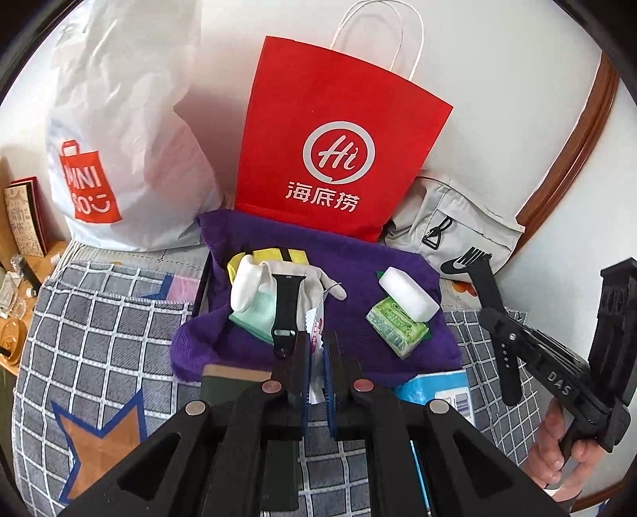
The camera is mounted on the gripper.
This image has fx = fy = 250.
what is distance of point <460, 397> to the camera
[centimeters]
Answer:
22.2 cm.
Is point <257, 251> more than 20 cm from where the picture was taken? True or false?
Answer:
True.
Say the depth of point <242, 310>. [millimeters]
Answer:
206 mm.
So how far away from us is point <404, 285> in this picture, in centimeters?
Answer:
30.2 cm.
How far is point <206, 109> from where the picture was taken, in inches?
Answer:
10.8 in.
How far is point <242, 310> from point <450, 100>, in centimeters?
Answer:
45.6 cm.
